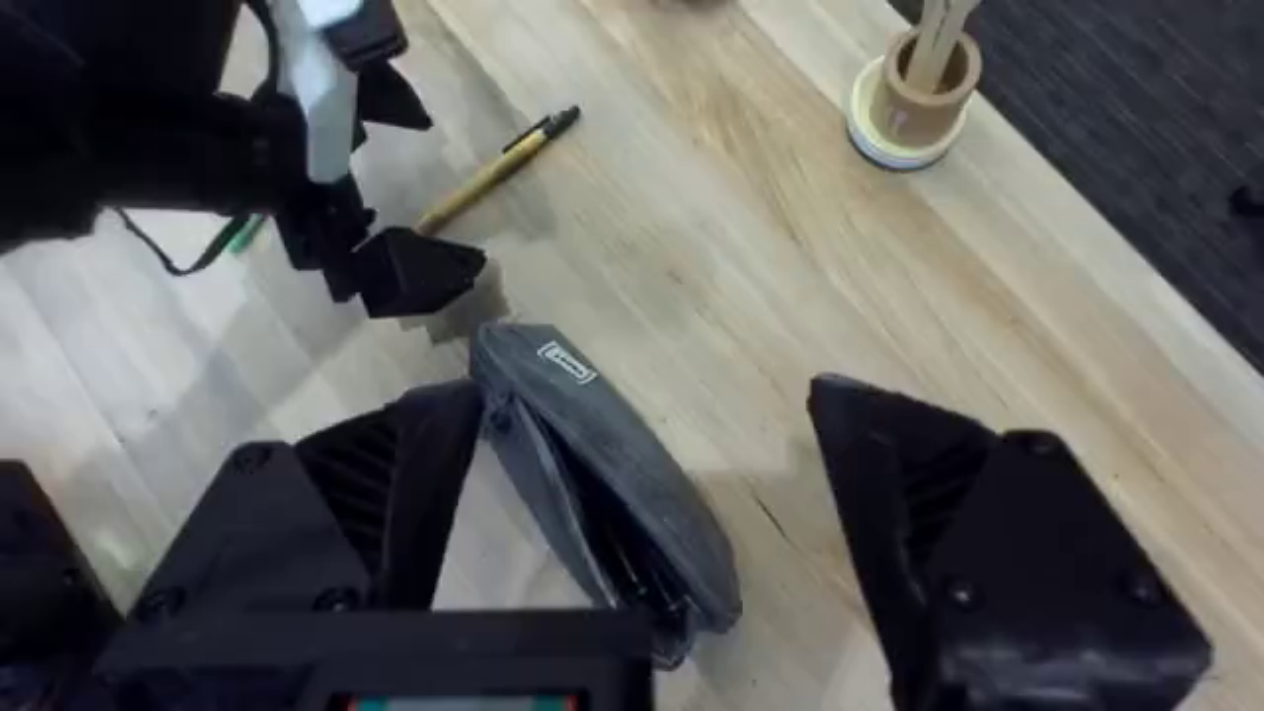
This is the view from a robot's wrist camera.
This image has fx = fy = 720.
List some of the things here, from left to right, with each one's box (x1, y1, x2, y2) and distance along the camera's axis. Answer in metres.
1. yellow pen: [413, 107, 581, 237], 0.523 m
2. gray pencil case: [470, 324, 741, 668], 0.399 m
3. brown cup: [869, 28, 982, 148], 0.469 m

